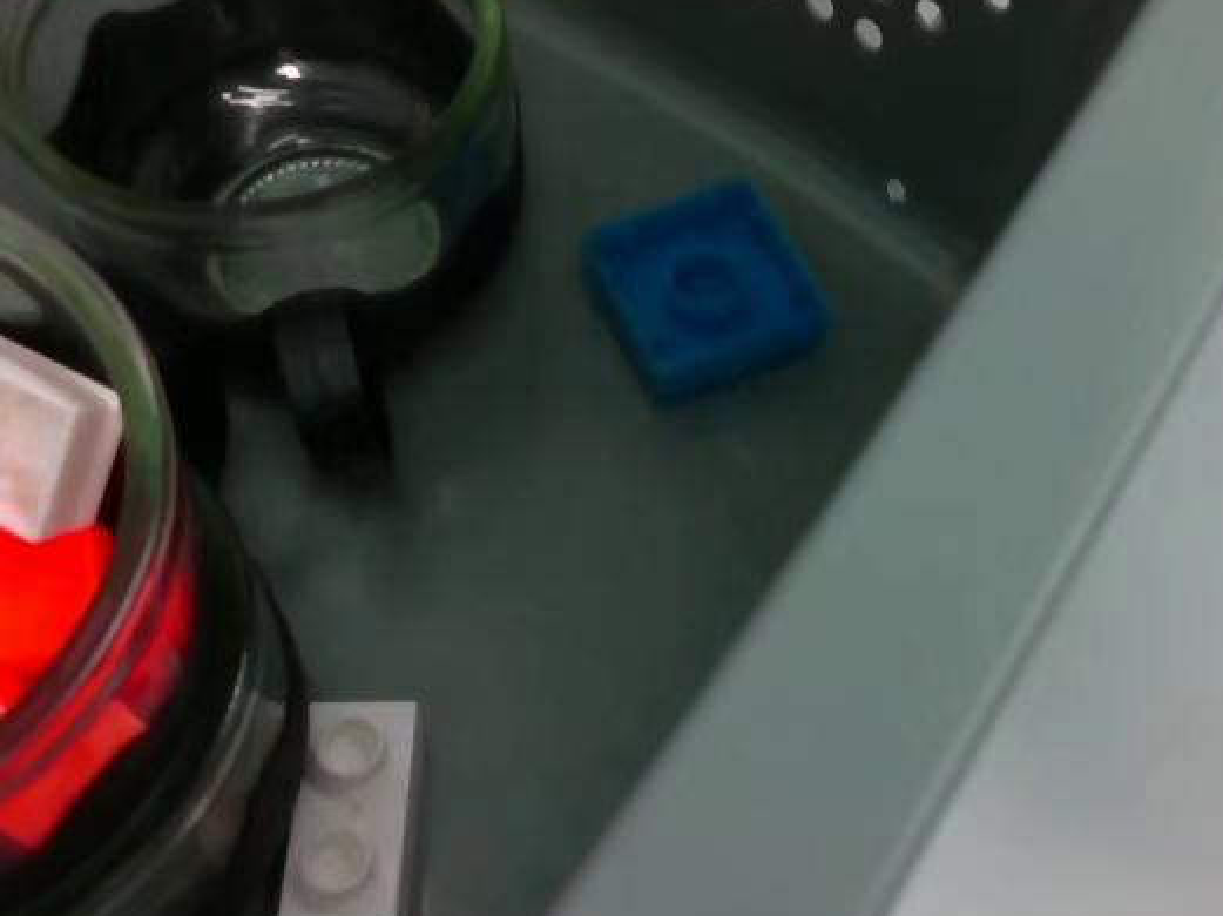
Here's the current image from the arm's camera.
Suppose the white block near (346, 879) is pushed on its left side, camera view. Does it slide toward the blue square block near (712, 297)? Format: JSON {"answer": "yes"}
Ignoring the half of the frame that the white block near (346, 879) is in, which half remains to look at, left or right? Format: JSON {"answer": "right"}
Suppose you tipped the photo onto its side so its top edge faced right. Which of the blue square block near (712, 297) or the white block near (346, 879) would sit nearer the left edge? Format: JSON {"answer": "the white block"}
